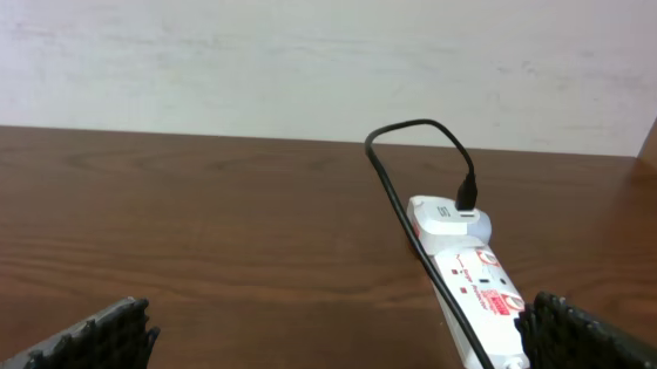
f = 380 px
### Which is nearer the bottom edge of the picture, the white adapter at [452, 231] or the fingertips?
The fingertips are nearer the bottom of the picture than the white adapter at [452, 231].

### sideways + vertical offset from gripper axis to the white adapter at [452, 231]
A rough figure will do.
Move 11 cm to the right and 10 cm down.

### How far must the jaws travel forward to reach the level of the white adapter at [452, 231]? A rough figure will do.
The white adapter at [452, 231]: 23 cm.

